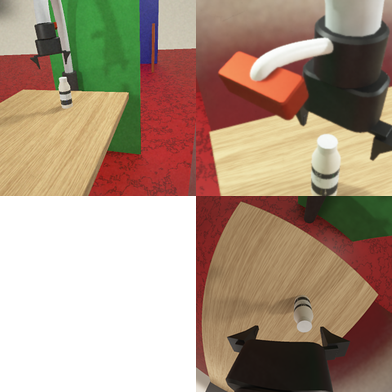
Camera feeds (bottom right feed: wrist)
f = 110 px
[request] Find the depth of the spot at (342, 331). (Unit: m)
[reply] ~0.356m
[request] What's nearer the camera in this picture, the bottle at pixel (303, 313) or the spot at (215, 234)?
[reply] the bottle at pixel (303, 313)
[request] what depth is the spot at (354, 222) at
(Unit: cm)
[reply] ~48.4cm
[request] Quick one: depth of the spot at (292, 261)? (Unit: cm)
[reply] ~27.8cm
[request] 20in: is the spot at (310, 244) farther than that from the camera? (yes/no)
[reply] no
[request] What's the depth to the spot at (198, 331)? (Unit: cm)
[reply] ~123.5cm
